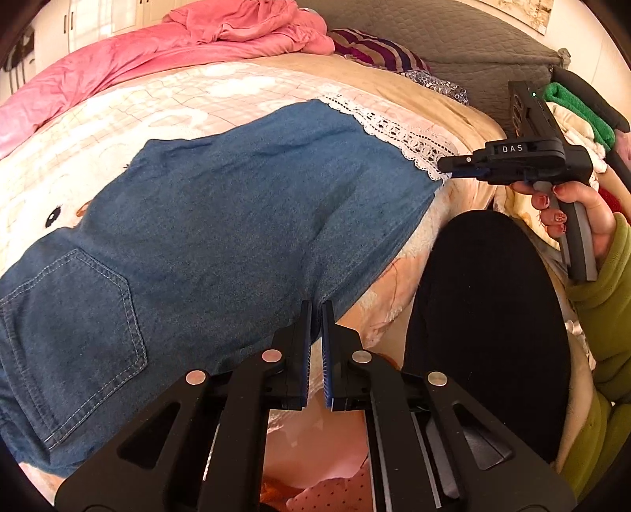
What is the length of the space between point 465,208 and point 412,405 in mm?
317

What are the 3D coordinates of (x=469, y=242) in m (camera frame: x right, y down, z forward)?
(0.163, -0.010, 0.221)

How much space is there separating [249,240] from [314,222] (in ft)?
0.148

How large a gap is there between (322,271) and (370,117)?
0.771 ft

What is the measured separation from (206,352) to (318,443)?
516 millimetres

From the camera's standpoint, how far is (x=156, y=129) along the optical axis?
245mm

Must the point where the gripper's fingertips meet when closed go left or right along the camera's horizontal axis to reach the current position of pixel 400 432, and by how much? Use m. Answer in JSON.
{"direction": "right", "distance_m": 0.022}

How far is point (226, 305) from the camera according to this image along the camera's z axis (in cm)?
12.5

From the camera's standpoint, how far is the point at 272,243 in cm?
14.9

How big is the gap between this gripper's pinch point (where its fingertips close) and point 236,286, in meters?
0.047

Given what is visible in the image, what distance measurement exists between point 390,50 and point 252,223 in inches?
46.69

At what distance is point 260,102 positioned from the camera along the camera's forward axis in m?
0.326

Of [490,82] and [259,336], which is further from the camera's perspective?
[490,82]

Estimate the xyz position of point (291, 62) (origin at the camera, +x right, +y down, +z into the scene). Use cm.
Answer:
(-7.6, -61.1, 60.5)

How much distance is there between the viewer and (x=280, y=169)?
0.182m

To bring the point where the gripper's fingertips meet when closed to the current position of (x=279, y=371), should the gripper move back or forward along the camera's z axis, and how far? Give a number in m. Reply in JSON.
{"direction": "back", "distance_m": 0.057}

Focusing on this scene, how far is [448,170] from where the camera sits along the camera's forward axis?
0.755ft

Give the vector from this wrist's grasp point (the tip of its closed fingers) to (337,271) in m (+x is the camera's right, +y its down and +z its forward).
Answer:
(0.014, -0.023, 0.016)

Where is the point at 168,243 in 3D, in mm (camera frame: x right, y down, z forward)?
(-90, -5, 130)

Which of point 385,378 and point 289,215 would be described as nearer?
point 385,378

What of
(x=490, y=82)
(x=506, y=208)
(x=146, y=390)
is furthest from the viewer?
(x=490, y=82)

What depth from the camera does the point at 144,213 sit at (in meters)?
0.135

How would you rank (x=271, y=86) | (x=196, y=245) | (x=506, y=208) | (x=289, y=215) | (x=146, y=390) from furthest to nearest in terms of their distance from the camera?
(x=506, y=208) > (x=271, y=86) > (x=289, y=215) > (x=196, y=245) > (x=146, y=390)

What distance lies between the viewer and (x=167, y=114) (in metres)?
0.272

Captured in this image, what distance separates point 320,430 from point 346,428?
0.061m

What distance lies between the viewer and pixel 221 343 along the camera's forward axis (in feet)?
0.373

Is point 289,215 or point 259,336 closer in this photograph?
point 259,336
